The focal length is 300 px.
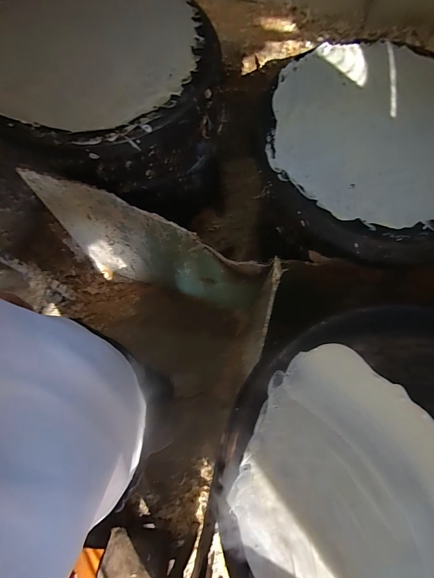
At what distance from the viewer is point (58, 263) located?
4.302 feet

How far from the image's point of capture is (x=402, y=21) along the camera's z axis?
0.86 m

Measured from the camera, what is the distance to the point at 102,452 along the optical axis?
0.986 ft

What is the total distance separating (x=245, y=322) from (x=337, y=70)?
2.858 feet

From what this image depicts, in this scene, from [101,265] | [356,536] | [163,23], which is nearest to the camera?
[356,536]

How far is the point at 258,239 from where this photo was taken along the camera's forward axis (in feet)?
3.62

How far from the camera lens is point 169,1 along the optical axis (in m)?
0.84

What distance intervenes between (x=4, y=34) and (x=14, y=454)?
99.8 cm

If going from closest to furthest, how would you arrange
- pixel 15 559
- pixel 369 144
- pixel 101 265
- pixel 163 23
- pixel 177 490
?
pixel 15 559
pixel 369 144
pixel 163 23
pixel 177 490
pixel 101 265

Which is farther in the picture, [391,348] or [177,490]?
[177,490]

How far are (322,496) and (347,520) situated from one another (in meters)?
0.05

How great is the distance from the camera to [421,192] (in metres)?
0.61

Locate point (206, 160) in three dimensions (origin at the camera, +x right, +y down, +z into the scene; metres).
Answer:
(-0.025, -0.394, 0.960)

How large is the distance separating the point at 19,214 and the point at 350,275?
1.24 m

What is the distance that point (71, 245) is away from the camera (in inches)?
48.16

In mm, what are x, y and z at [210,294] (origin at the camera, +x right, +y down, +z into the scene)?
(-18, 27, 1200)

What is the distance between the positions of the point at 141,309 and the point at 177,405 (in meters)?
0.44

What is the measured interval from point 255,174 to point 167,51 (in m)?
0.61

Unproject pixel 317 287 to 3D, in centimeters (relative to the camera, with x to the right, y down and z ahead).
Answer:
(28.6, -0.2, 80.4)

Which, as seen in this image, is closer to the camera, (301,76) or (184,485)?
(301,76)

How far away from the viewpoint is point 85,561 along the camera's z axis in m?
0.87

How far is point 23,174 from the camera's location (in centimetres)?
85.1

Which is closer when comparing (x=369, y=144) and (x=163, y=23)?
(x=369, y=144)
